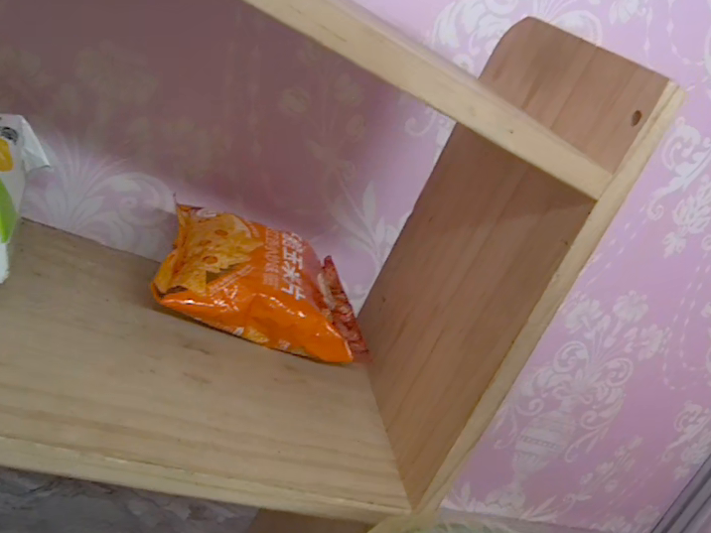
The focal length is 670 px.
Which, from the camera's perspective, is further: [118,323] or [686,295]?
[686,295]

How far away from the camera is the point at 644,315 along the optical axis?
0.749m

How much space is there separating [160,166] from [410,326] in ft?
0.776

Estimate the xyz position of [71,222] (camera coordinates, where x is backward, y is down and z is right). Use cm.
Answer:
(-57.2, -2.9, -20.9)

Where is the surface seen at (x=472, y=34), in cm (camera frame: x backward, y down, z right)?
(-56.6, -18.2, 10.3)

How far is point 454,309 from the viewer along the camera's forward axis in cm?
42.2

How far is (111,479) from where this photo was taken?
1.112ft

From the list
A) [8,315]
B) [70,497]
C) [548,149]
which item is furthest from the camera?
[70,497]

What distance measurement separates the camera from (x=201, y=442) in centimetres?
36.9

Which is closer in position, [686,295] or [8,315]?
[8,315]

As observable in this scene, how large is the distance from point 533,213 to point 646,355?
504mm

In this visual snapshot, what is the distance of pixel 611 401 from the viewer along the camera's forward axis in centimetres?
80.0

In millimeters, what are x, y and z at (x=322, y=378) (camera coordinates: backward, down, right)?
(-475, 74, -19)

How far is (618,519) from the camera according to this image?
3.013 feet

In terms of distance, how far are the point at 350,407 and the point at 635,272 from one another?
1.375ft

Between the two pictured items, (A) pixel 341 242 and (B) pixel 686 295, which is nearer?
(A) pixel 341 242

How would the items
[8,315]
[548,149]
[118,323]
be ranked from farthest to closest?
[118,323]
[8,315]
[548,149]

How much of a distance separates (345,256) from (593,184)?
0.338 metres

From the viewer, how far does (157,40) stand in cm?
52.7

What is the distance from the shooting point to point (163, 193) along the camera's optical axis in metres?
0.575

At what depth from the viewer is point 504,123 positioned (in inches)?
11.72

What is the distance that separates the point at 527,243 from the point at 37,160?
327mm

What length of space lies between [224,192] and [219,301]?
0.541ft
